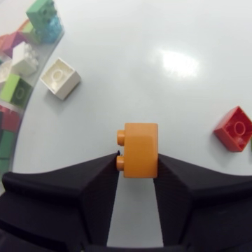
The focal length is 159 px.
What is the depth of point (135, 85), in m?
0.162
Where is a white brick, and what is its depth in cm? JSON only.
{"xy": [60, 77], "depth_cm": 14.6}
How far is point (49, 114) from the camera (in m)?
0.157
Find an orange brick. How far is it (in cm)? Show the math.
Position in the image: (138, 143)
Endpoints: (137, 123), (137, 177)
Apparent span = 177 - 123 = 54 px
Actual span ≈ 3.3 cm
Distance = focal length × actual span / apparent span = 159 × 3.3 / 54 = 9.7 cm
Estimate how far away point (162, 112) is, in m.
0.153
